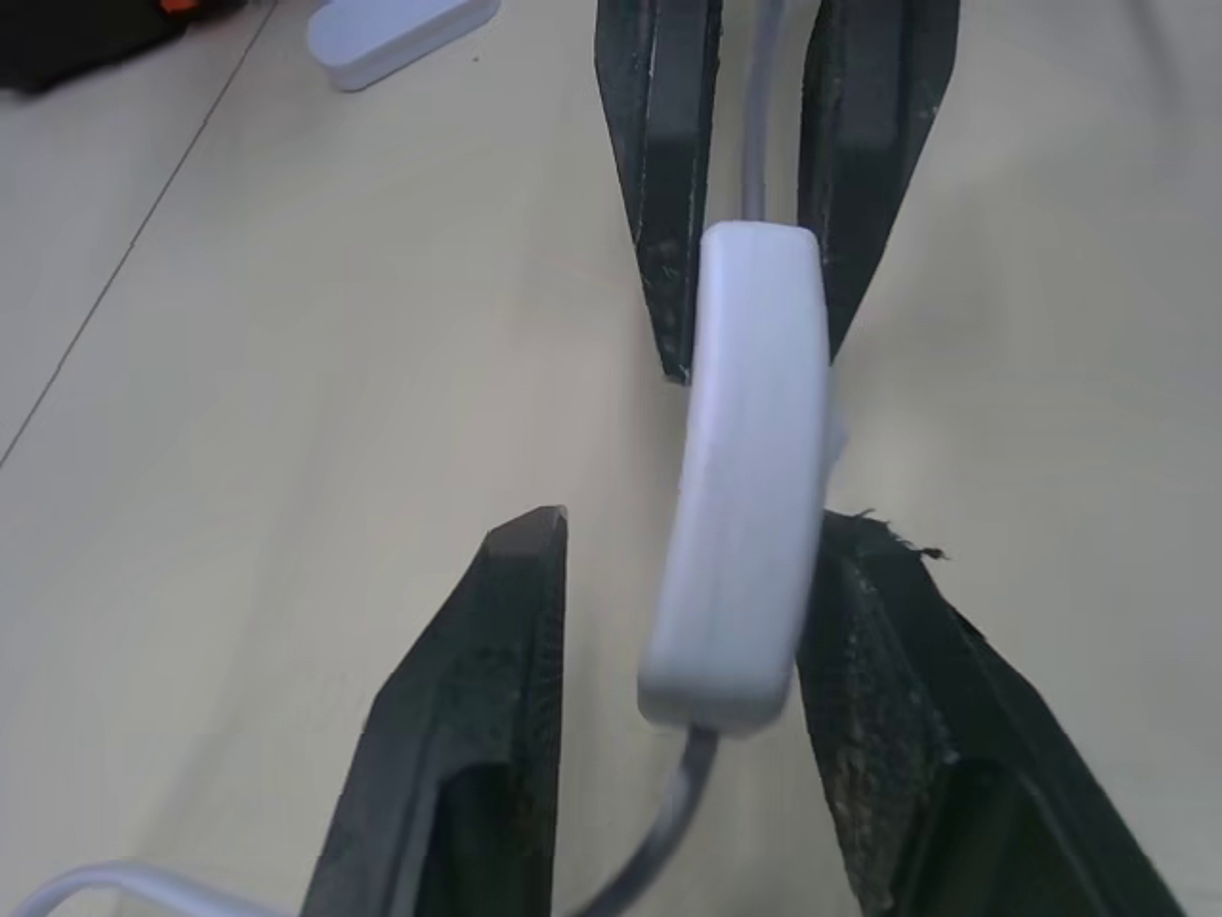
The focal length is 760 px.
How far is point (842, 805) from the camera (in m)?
0.079
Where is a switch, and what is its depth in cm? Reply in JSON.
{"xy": [747, 480], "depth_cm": 7.2}
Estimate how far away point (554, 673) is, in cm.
8.3
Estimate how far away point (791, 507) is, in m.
0.071
